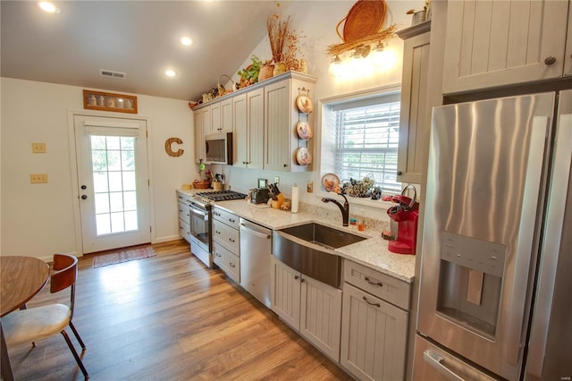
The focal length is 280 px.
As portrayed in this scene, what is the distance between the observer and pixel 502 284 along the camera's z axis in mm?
1076

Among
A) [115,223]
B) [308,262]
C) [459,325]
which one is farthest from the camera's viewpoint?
[115,223]

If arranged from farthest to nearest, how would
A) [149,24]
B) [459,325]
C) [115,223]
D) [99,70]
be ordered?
[115,223] → [99,70] → [149,24] → [459,325]

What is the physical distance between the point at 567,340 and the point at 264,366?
1768mm

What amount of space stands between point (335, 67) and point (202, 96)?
9.31 feet

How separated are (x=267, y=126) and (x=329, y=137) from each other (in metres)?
0.71

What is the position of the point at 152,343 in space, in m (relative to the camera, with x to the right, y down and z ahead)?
(-1.11, 1.27, 2.28)

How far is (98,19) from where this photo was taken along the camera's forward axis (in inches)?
115

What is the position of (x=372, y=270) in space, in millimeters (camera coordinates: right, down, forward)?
(521, 483, 1665)

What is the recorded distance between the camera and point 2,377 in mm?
1519

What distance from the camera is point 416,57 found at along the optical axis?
1.66m

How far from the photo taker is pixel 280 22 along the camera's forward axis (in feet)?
10.5

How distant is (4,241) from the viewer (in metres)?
3.57

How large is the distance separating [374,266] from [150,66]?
151 inches

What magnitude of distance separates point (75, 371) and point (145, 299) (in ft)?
3.26

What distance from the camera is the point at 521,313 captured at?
41.0 inches

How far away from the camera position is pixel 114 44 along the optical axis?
3.28 m

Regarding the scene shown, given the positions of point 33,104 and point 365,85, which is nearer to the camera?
point 365,85

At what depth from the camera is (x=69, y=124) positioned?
3861 mm

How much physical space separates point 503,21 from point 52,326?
2.95m

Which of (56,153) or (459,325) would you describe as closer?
(459,325)

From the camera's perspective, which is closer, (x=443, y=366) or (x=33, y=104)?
(x=443, y=366)

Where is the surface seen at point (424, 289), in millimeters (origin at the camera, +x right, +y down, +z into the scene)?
(667, 477, 1331)
